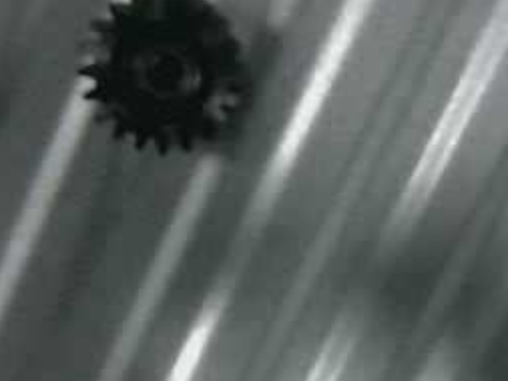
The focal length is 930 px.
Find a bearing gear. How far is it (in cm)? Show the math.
Position in the image: (167, 71)
Endpoints: (81, 71), (241, 71)
Apparent span = 241 - 81 = 160 px
Physical span ~ 2.1 cm
Distance = focal length * physical span / apparent span = 930 * 2.1 / 160 = 12.2 cm
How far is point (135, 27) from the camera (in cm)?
12.1
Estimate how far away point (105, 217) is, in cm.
13.6
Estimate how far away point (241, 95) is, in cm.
13.3
